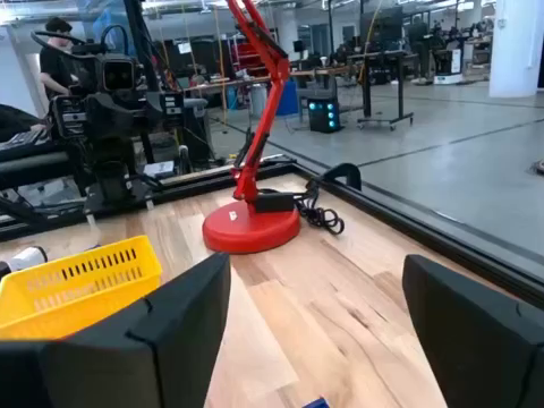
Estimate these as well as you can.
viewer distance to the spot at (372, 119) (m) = 4.67
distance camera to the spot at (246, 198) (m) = 0.56
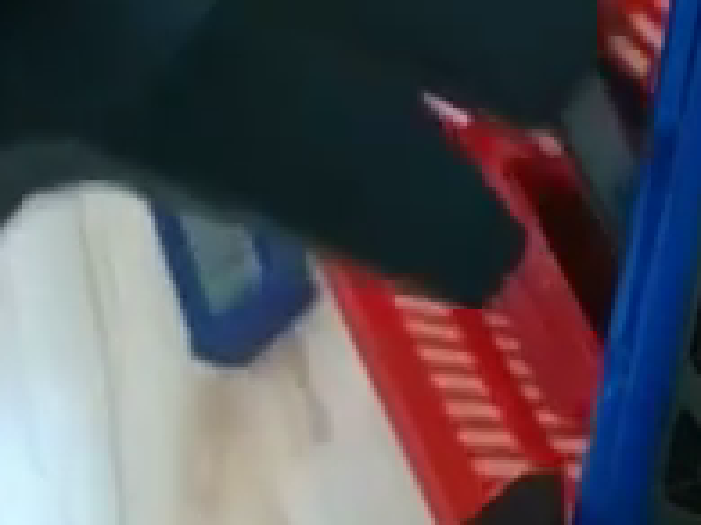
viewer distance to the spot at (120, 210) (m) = 0.41
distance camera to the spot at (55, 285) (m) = 0.42
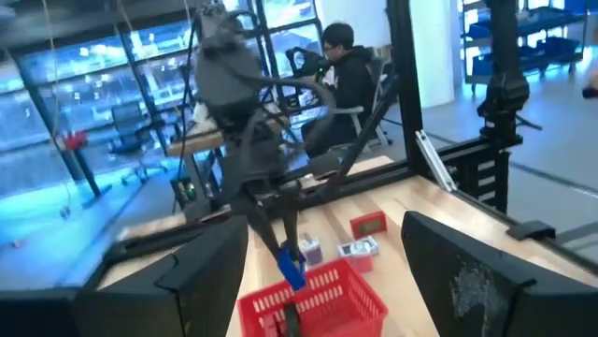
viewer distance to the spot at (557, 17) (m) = 3.74
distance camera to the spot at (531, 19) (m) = 3.78
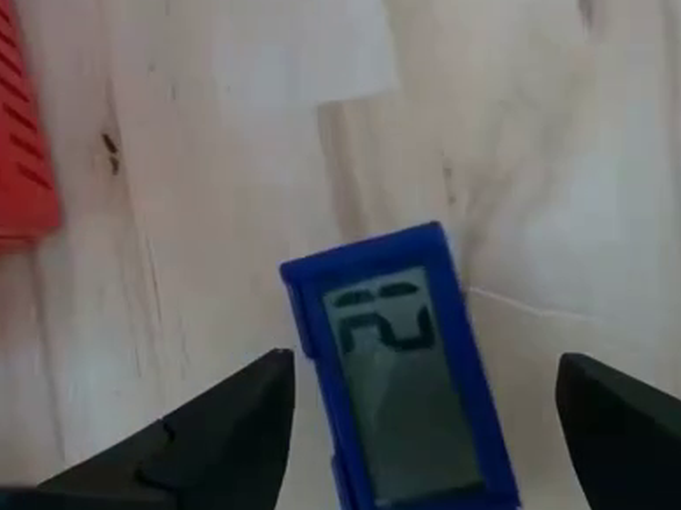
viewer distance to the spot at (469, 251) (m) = 0.13
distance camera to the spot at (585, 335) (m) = 0.12
